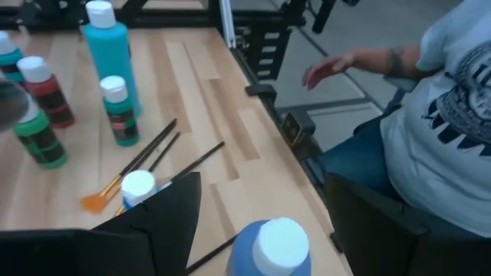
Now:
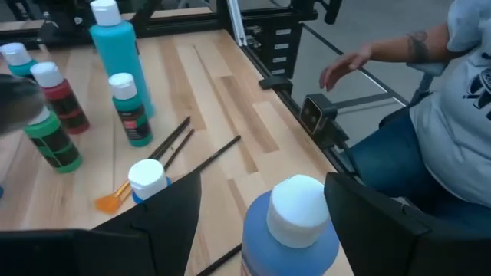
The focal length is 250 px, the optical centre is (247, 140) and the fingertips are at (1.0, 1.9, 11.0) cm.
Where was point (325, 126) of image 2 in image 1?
[303, 140]
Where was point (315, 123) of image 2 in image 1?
[295, 135]
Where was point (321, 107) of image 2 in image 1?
[301, 123]
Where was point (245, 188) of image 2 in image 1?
[226, 193]
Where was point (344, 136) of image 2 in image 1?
[319, 150]
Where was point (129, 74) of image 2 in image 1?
[121, 78]
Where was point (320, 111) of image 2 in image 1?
[300, 127]
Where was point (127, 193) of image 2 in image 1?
[113, 193]
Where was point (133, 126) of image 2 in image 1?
[122, 128]
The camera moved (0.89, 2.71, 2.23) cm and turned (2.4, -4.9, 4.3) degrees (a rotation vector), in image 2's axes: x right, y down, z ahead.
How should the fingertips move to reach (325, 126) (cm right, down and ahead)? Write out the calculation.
Match in image 1: (303, 140)
Lens distortion: small
Without the rotation = (303, 140) rotated by (-2.4, 4.9, -4.3) degrees = (326, 145)
Disparity in y = 145 - 126 = 19 px
Pixels from centre = 145 - 140 = 5 px
Depth = (focal length × move down - pixels from centre × move ahead) / disparity = (250 × 2.71 - 5 × 2.23) / 19 = (677.5 - 11.15) / 19 = 666.35 / 19 = 35.1 cm
Right of the camera ≈ 11.1 cm
Down from the camera ≈ -1.9 cm
Offset = (right, down, depth) - fingertips = (11.1, -1.9, 35.1) - (1.0, 1.9, 11.0) = (10.1, -3.8, 24.1) cm
Would closing now pinch that exact spot? no
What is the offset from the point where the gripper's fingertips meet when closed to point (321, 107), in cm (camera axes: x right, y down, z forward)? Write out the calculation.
Match in image 1: (301, 123)
Lens distortion: small
Without the rotation = (301, 123) rotated by (-2.4, 4.9, -4.3) degrees = (323, 128)
Disparity in y = 128 - 107 = 21 px
Pixels from centre = 128 - 140 = -12 px
Depth = (focal length × move down - pixels from centre × move ahead) / disparity = (250 × 2.71 - (-12) × 2.23) / 21 = (677.5 - (-26.76)) / 21 = 704.26 / 21 = 33.5 cm
Right of the camera ≈ 10.1 cm
Down from the camera ≈ -4.4 cm
Offset = (right, down, depth) - fingertips = (10.1, -4.4, 33.5) - (1.0, 1.9, 11.0) = (9.1, -6.3, 22.5) cm
Would closing now pinch that exact spot? no
